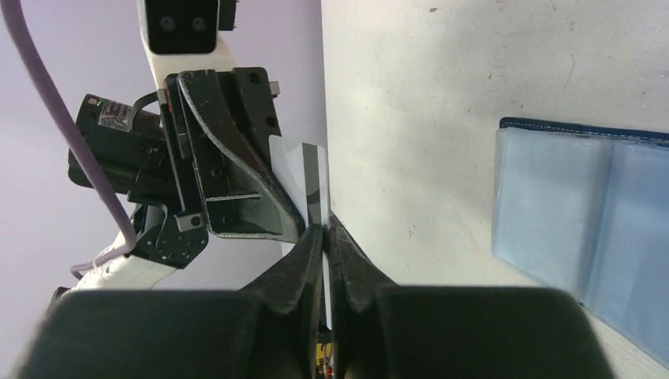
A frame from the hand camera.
fingertips to the card holder at (581, 217) along approach axis - 3 centimetres
the card holder at (581, 217) side relative to gripper (left/right) - Right
